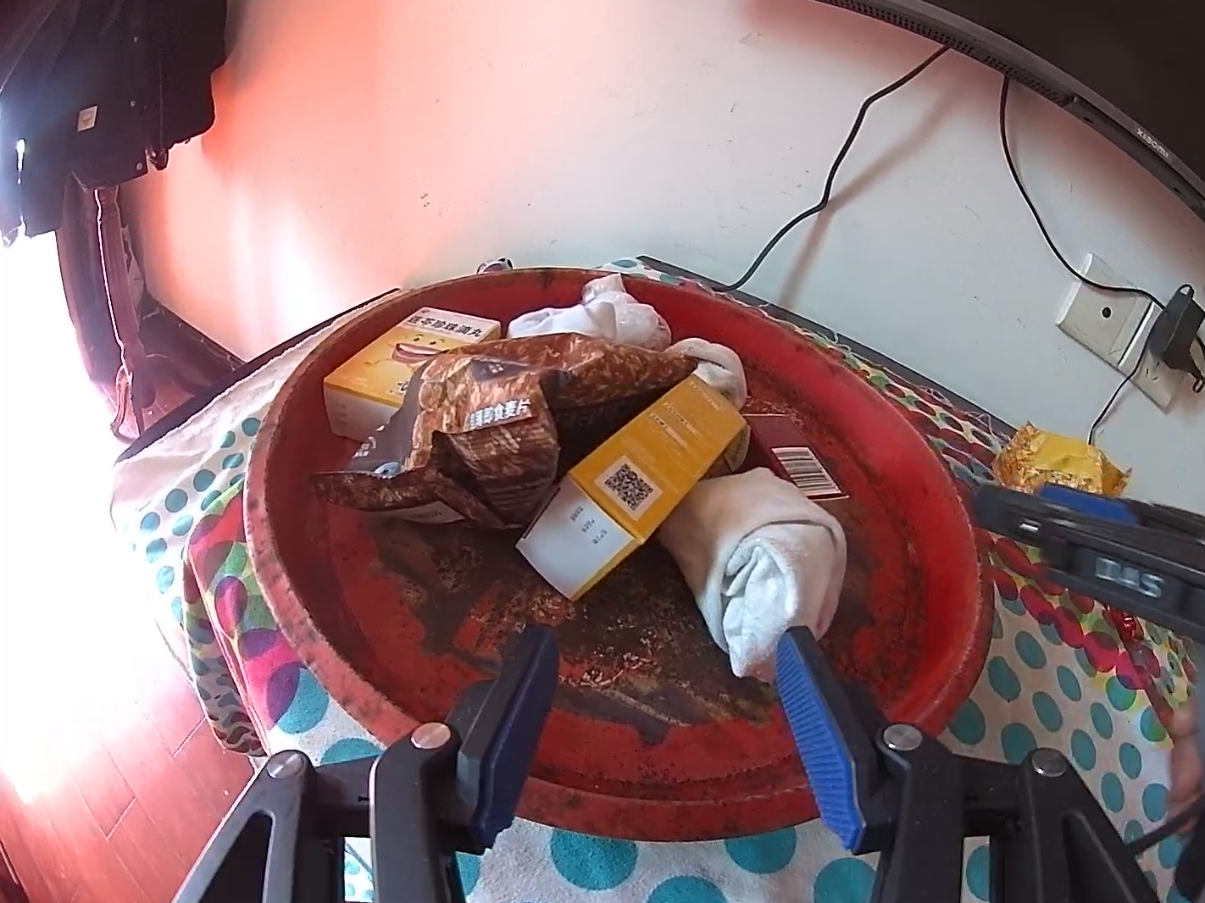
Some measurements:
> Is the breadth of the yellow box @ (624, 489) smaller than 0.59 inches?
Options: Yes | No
No
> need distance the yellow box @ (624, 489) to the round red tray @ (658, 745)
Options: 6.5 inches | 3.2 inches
3.2 inches
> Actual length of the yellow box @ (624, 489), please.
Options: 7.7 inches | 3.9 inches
3.9 inches
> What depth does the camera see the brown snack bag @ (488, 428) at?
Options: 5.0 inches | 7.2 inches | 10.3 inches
5.0 inches
